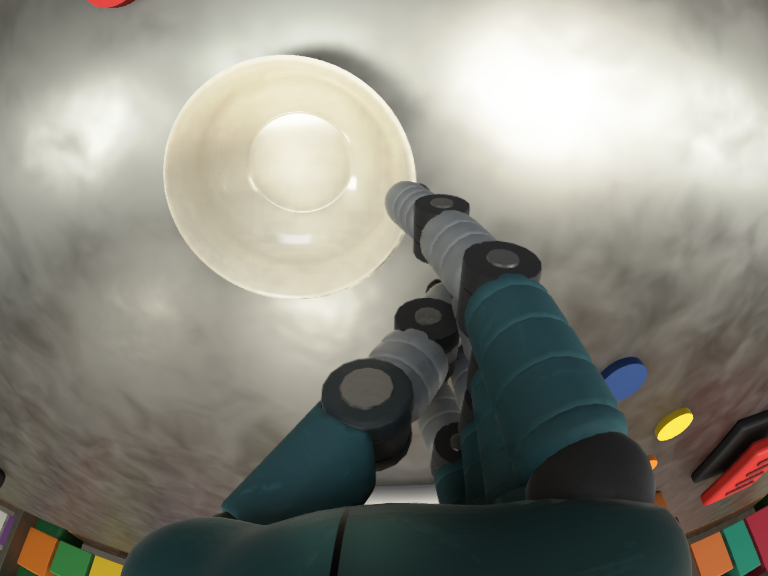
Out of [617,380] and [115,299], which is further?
[617,380]

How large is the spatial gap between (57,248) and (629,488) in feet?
1.13

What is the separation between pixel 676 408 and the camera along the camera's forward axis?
13.51 inches

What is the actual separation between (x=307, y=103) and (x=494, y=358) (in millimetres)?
161

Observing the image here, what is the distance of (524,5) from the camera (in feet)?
0.49

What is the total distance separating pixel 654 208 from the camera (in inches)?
8.34

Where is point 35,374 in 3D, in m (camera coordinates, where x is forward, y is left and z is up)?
(0.316, 0.404, -0.100)

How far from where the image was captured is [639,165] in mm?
196

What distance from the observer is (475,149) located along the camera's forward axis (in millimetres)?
197

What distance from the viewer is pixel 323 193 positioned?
8.04 inches

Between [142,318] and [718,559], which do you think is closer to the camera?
[142,318]

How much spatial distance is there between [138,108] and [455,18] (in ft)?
0.59

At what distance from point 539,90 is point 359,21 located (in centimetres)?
9.9

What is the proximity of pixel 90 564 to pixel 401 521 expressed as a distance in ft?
9.15

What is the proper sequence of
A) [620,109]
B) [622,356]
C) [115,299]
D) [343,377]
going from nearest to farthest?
[343,377]
[620,109]
[115,299]
[622,356]

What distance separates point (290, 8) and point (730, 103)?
0.28m

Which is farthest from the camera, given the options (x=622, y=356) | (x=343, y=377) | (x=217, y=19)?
(x=622, y=356)

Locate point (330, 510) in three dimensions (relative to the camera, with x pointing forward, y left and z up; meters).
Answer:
(0.041, 0.006, -0.026)

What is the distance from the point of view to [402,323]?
0.12 metres

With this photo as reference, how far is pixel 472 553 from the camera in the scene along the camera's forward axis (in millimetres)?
29

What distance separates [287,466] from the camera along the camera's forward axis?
7.4 cm

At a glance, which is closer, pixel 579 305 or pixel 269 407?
pixel 579 305

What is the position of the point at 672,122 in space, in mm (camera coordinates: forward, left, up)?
(178, -177, 102)
